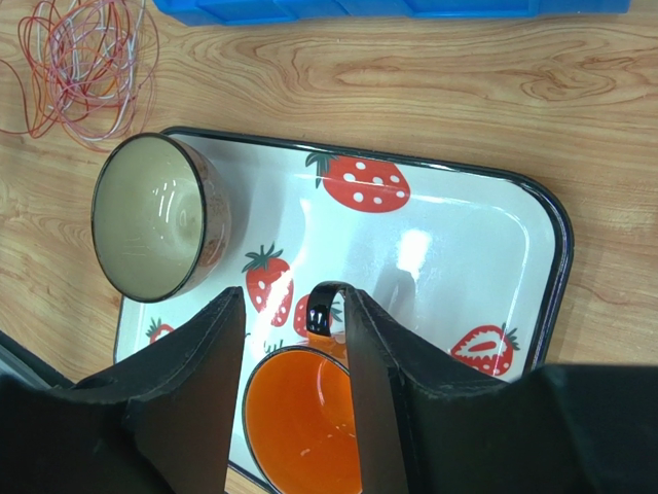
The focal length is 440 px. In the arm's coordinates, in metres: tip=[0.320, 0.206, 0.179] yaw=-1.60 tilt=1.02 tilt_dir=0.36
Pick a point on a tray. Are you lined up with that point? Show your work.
Tray: at (453, 247)
Going straight down, the gripper lands at: (428, 275)
Offset right in the picture ≈ 0.017 m
Offset up in the picture ≈ 0.019 m
Picture right, in the arm's axes = (cos(yaw), sin(yaw)) = (cos(-1.60), sin(-1.60)) = (-0.029, -1.000)
Picture up, in the arm's axes = (-sin(yaw), cos(yaw)) = (1.000, -0.029)
Move = offset right · picture right + offset up · picture up = 0.017 · (-0.029, -1.000) + 0.019 · (1.000, -0.029) = (0.019, -0.018) m
Goal = tip + move = (0.320, 0.206) + (0.019, -0.018) = (0.339, 0.188) m
Distance to move = √(0.019² + (-0.018)²) = 0.026 m
Lined up (within 0.02 m)? 0.026 ≥ 0.02, so no
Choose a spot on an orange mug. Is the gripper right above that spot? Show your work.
Orange mug: at (298, 414)
Going straight down, the gripper lands at: (428, 275)
Offset right in the picture ≈ -0.074 m
Offset up in the picture ≈ -0.090 m
Picture right, in the arm's axes = (cos(yaw), sin(yaw)) = (cos(-1.60), sin(-1.60)) = (-0.029, -1.000)
Picture up, in the arm's axes = (-sin(yaw), cos(yaw)) = (1.000, -0.029)
Move = offset right · picture right + offset up · picture up = -0.074 · (-0.029, -1.000) + (-0.090) · (1.000, -0.029) = (-0.088, 0.077) m
Goal = tip + move = (0.320, 0.206) + (-0.088, 0.077) = (0.232, 0.283) m
Distance to move = √((-0.088)² + 0.077²) = 0.117 m
Lined up (within 0.02 m)? 0.117 ≥ 0.02, so no
